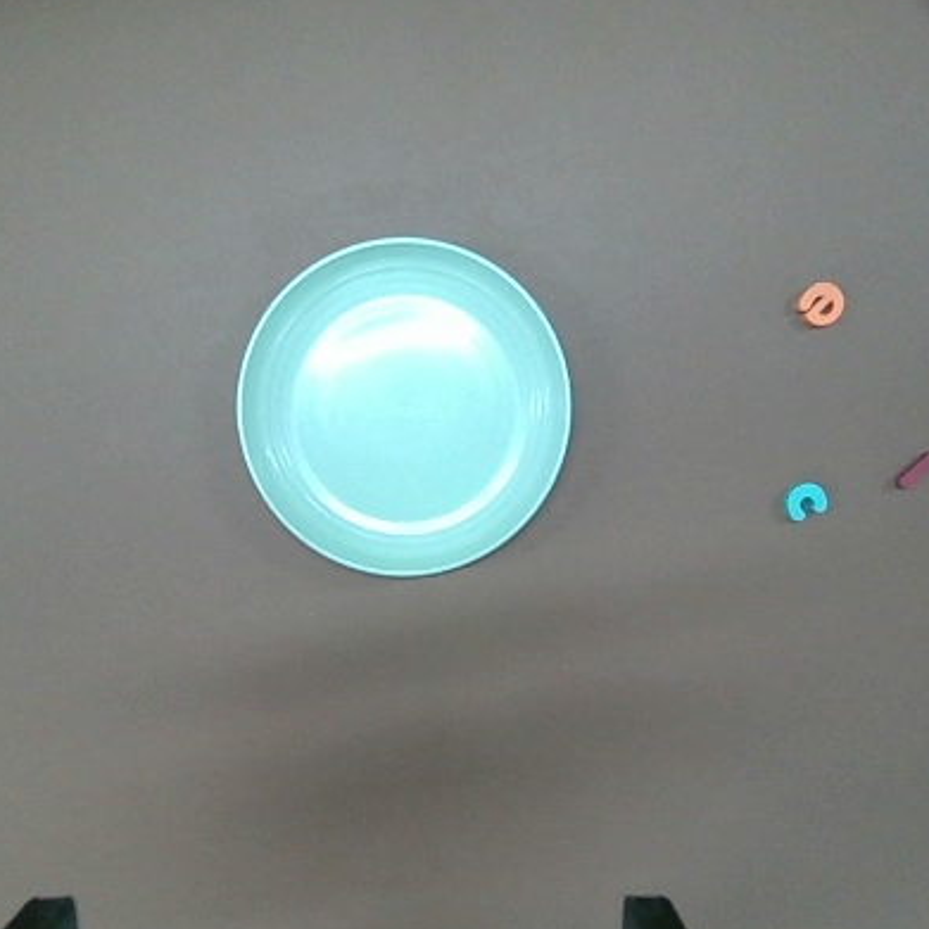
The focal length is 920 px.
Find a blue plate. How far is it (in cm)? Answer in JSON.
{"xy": [407, 397], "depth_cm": 56.4}
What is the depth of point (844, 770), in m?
0.603
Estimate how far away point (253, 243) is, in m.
0.554
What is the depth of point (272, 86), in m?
0.539
